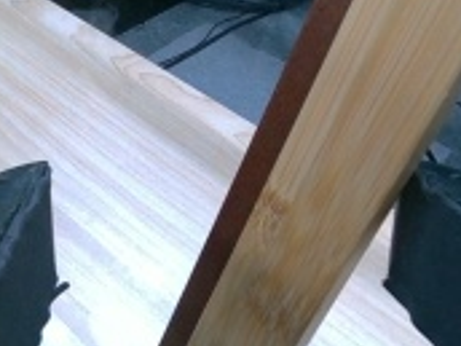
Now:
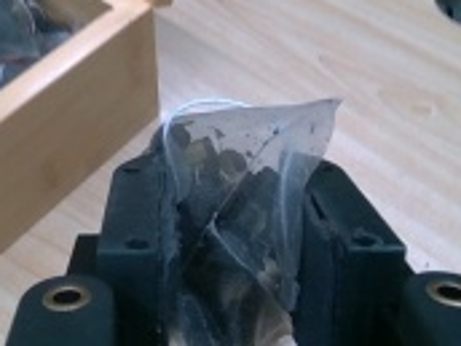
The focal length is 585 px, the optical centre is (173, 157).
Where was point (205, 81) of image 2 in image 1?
out of view
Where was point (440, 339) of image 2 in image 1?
on the gripper
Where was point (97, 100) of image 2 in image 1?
out of view
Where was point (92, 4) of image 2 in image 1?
out of view
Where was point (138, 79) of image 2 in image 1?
out of view
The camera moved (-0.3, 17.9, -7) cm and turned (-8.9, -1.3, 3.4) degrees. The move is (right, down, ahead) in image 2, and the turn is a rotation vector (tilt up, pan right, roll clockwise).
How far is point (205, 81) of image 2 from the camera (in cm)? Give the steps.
Match in image 1: out of view, so can't triangulate
Estimated depth: about 32.0 cm
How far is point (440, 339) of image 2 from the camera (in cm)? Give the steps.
Match in image 1: it moves with the camera, so can't triangulate
Estimated depth: about 6.1 cm
